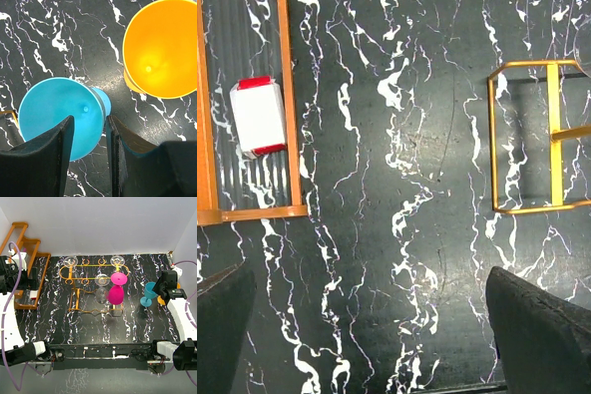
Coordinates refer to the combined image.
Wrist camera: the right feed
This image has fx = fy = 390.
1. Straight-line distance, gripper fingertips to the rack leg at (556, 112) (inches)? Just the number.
13.2
